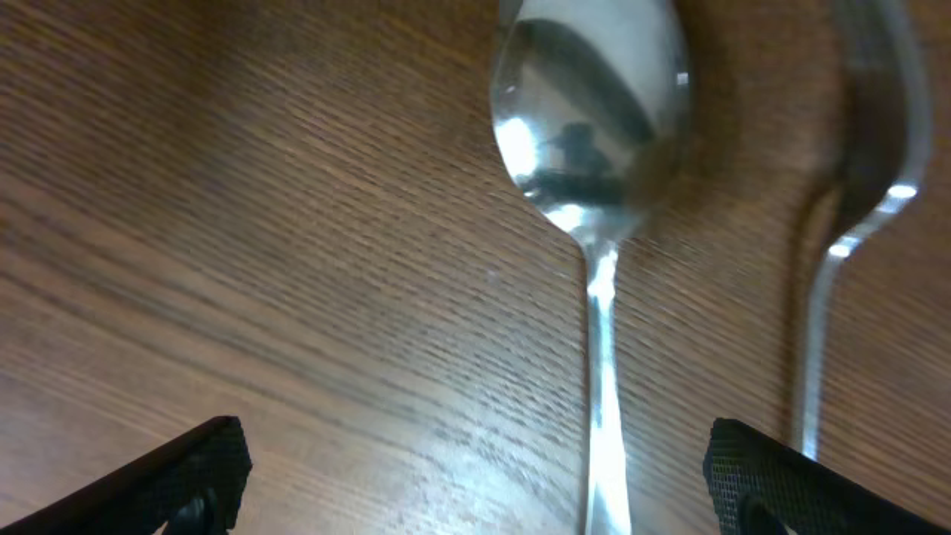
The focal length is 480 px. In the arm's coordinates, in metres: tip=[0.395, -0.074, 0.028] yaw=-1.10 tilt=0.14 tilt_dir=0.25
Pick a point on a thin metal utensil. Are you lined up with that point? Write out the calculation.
Thin metal utensil: at (889, 149)
Going straight down, the gripper lands at: (467, 353)
Gap right in the picture ≈ 0.100 m
Gap up in the picture ≈ 0.055 m
Picture right, in the arm's axes = (cos(yaw), sin(yaw)) = (cos(-1.10), sin(-1.10)) = (0.454, -0.891)
Picture up, in the arm's axes = (-sin(yaw), cos(yaw)) = (0.891, 0.454)
Move = gap right × picture right + gap up × picture up = 0.100 × (0.454, -0.891) + 0.055 × (0.891, 0.454) = (0.094, -0.064) m
Goal = tip + move = (0.395, -0.074) + (0.094, -0.064) = (0.489, -0.138) m
Length of the move = √(0.094² + (-0.064)²) = 0.114 m
Lined up (within 0.02 m)? 0.114 ≥ 0.02, so no
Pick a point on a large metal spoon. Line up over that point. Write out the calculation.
Large metal spoon: at (589, 76)
Going straight down, the gripper lands at: (467, 353)
Gap right in the picture ≈ 0.026 m
Gap up in the picture ≈ 0.070 m
Picture right, in the arm's axes = (cos(yaw), sin(yaw)) = (cos(-1.10), sin(-1.10)) = (0.454, -0.891)
Picture up, in the arm's axes = (-sin(yaw), cos(yaw)) = (0.891, 0.454)
Move = gap right × picture right + gap up × picture up = 0.026 × (0.454, -0.891) + 0.070 × (0.891, 0.454) = (0.074, 0.009) m
Goal = tip + move = (0.395, -0.074) + (0.074, 0.009) = (0.469, -0.065) m
Length of the move = √(0.074² + 0.009²) = 0.075 m
Already lined up (within 0.02 m)? 0.075 ≥ 0.02, so no
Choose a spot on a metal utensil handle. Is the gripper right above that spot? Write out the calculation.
Metal utensil handle: at (609, 513)
Going straight down, the gripper lands at: (467, 353)
Gap right in the picture ≈ 0.045 m
Gap up in the picture ≈ -0.055 m
Picture right, in the arm's axes = (cos(yaw), sin(yaw)) = (cos(-1.10), sin(-1.10)) = (0.454, -0.891)
Picture up, in the arm's axes = (-sin(yaw), cos(yaw)) = (0.891, 0.454)
Move = gap right × picture right + gap up × picture up = 0.045 × (0.454, -0.891) + (-0.055) × (0.891, 0.454) = (-0.029, -0.065) m
Goal = tip + move = (0.395, -0.074) + (-0.029, -0.065) = (0.366, -0.139) m
Length of the move = √((-0.029)² + (-0.065)²) = 0.071 m
Lined up (within 0.02 m)? 0.071 ≥ 0.02, so no
